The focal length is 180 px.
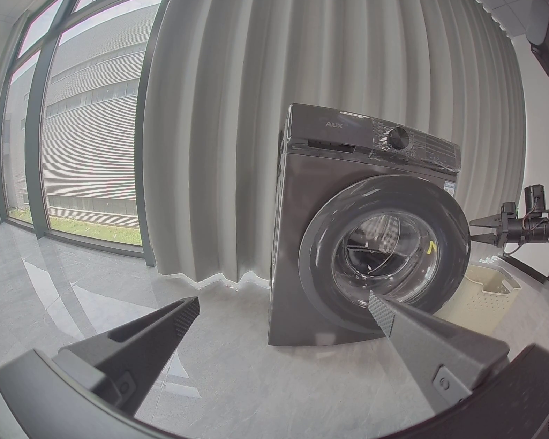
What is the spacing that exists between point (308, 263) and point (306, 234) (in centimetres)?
8.0

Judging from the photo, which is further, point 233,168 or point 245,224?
point 245,224

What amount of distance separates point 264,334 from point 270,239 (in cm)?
44.3

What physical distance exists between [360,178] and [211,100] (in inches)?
28.18

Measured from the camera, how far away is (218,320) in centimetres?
75.1

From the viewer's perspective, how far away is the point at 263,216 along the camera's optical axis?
2.954 feet

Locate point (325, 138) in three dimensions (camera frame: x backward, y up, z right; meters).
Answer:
(-0.391, 0.190, 0.119)

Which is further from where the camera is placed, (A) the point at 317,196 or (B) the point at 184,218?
(B) the point at 184,218

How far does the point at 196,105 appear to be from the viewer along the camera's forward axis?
0.669m

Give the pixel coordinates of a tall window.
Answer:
(79, 135)

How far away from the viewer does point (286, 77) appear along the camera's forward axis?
66.4 cm

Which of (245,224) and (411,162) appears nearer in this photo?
(411,162)

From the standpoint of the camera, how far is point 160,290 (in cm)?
85.7

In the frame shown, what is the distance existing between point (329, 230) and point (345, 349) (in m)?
0.571

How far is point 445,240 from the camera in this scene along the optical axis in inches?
16.66

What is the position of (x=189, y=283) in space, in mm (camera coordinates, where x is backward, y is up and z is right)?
(-961, -369, -484)

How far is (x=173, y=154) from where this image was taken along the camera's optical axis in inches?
30.16

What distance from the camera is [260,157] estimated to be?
2.682 ft
